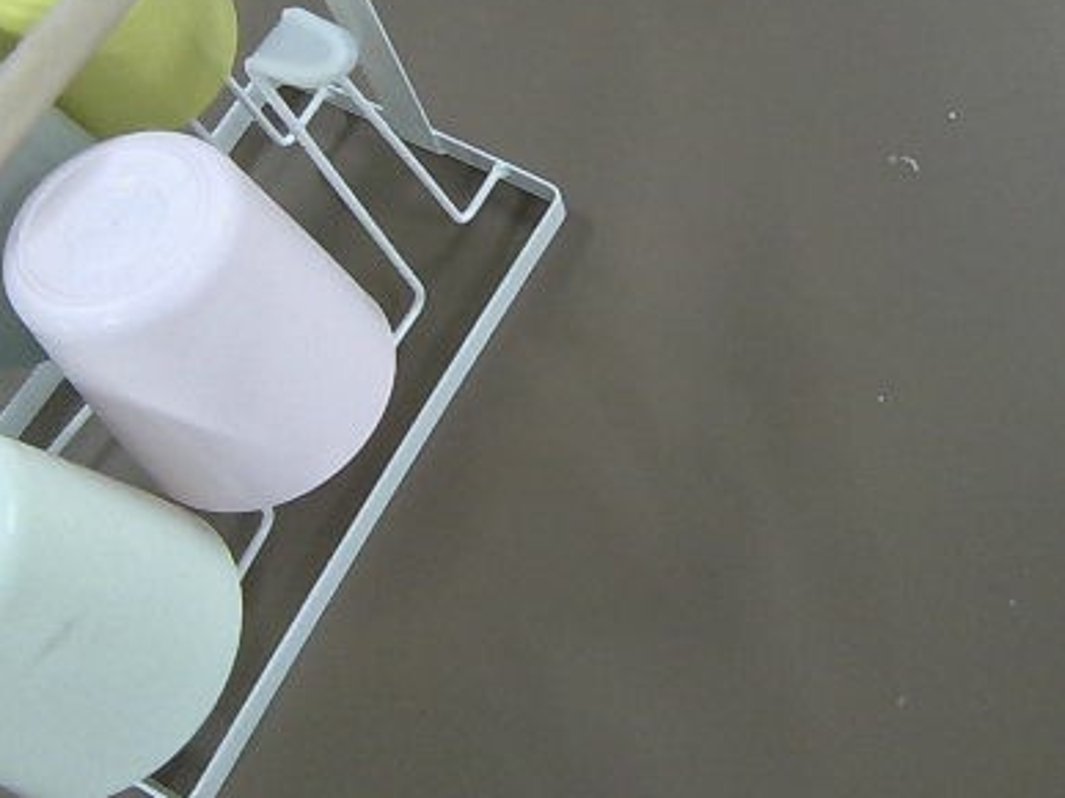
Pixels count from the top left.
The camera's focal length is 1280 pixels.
longest side of the cup at (202, 323) (cm) = 10
the cup at (202, 323) measured width (cm) = 6
the cup at (202, 323) depth estimate (cm) = 29
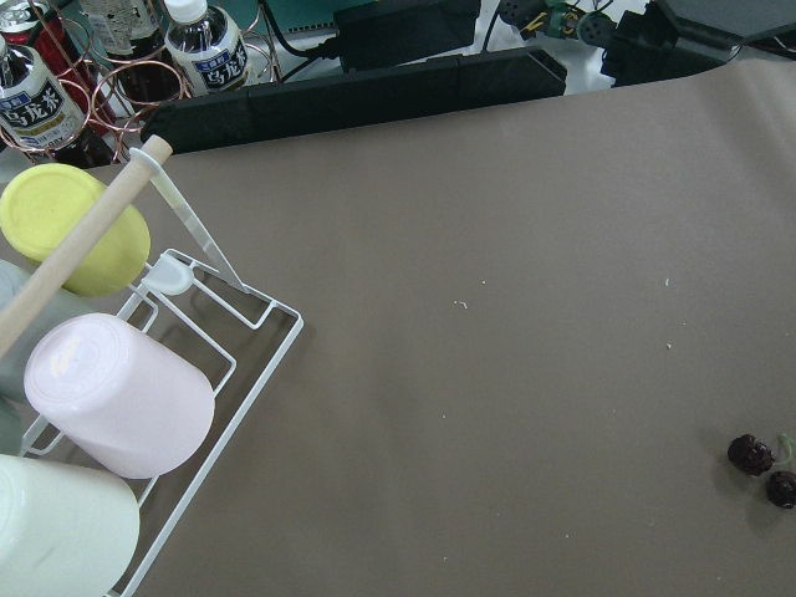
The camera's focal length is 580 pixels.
the cup at (122, 397) depth estimate (cm) = 28
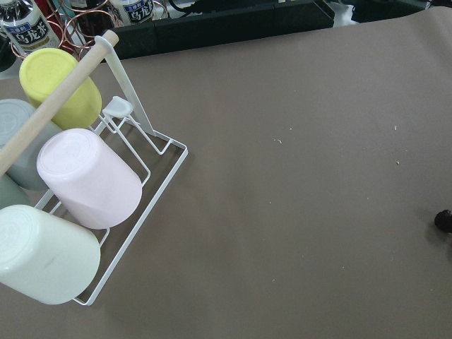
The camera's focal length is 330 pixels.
the cup at (97, 187) depth estimate (cm) = 29
